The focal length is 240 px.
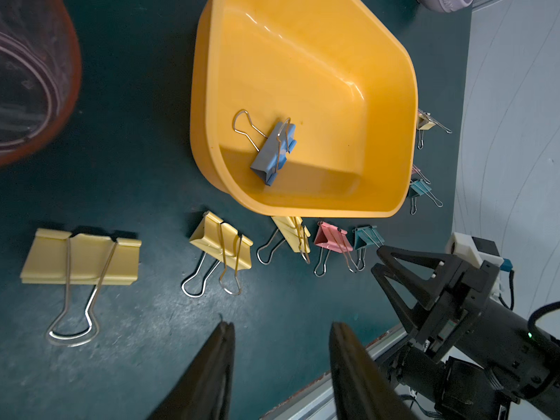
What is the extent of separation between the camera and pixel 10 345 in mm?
131

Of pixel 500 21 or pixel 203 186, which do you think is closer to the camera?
pixel 203 186

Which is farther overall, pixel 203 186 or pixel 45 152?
pixel 203 186

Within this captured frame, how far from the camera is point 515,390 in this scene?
0.624 ft

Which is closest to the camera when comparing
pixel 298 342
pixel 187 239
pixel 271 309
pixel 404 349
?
pixel 187 239

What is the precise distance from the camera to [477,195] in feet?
1.932

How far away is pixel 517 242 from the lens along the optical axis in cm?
53.8

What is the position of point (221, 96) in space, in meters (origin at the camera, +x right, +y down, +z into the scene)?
(-0.046, -0.084, 0.185)

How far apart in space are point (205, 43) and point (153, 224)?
114 millimetres

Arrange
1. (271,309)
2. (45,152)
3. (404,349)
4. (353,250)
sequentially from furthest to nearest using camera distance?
(404,349), (353,250), (271,309), (45,152)

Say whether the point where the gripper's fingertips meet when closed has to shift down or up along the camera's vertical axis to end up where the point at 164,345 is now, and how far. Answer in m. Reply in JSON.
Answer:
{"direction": "down", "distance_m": 0.048}

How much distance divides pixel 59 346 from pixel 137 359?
4.7 cm

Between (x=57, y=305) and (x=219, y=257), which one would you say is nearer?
(x=57, y=305)

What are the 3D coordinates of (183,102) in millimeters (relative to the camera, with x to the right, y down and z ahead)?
(-70, -74, 171)

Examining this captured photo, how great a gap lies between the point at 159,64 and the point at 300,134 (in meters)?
0.132

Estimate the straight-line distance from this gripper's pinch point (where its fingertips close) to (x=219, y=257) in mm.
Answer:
108

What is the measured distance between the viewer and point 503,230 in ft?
1.821

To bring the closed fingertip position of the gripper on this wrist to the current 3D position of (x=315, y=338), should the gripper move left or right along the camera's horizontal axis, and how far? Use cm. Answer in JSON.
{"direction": "right", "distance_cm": 4.2}

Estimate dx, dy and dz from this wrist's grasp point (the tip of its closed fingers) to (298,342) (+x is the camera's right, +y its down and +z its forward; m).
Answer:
(0.020, 0.095, 0.178)

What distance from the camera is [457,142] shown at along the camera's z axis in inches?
22.00

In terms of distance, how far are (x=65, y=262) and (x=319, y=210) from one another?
15.5 centimetres

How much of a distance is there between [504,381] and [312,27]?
32.4 cm

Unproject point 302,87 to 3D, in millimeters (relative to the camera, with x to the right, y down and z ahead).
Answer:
(23, -116, 235)

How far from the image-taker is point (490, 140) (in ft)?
1.848

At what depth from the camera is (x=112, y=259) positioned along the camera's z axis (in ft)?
0.472

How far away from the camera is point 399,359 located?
42.7cm

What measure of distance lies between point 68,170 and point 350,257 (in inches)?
11.74
